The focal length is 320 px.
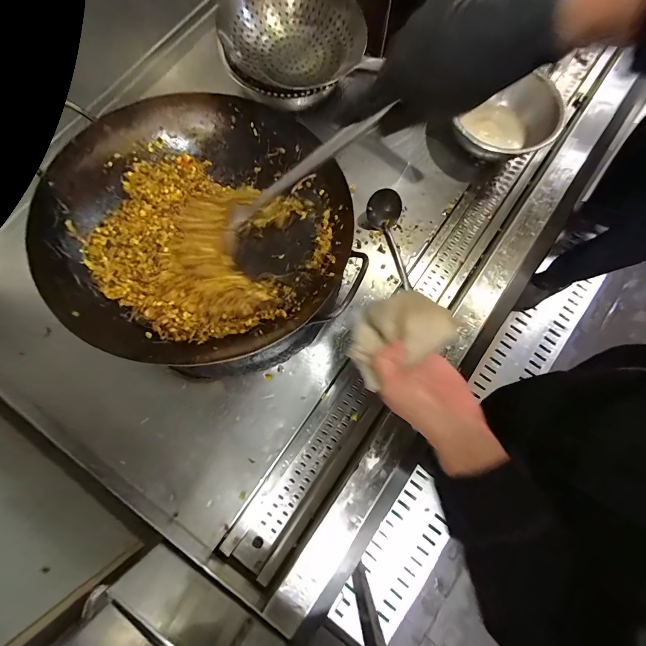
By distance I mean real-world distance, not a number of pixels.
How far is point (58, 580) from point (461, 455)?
18.10 inches

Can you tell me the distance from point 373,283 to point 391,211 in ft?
0.454

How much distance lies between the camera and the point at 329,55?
23.91 inches

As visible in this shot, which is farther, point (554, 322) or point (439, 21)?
point (554, 322)

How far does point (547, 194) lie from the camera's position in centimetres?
60.0

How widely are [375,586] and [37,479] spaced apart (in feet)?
2.005

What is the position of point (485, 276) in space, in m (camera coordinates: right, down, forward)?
(0.281, -0.081, 0.559)

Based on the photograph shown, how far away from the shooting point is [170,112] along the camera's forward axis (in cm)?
47.1

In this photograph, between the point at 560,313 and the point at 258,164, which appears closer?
the point at 258,164

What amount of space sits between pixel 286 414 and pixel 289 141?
16.84 inches

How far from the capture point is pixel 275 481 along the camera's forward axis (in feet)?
1.724

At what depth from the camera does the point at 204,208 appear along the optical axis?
18.56 inches

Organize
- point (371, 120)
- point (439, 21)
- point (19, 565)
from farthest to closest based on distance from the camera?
point (19, 565) > point (371, 120) > point (439, 21)

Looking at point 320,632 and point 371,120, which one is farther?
point 320,632

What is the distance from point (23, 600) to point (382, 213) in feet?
2.254

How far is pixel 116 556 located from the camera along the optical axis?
17.51 inches

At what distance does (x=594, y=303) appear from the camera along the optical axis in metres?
1.314

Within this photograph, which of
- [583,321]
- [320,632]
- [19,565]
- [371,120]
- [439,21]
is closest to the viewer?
[439,21]

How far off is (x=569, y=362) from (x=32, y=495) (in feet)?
5.360

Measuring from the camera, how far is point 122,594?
1.194 feet

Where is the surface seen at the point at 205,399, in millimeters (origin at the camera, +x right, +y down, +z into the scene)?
(-195, 128, 539)

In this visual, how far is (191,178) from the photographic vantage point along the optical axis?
0.506 metres

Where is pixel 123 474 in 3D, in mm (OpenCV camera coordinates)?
(-309, 235, 502)
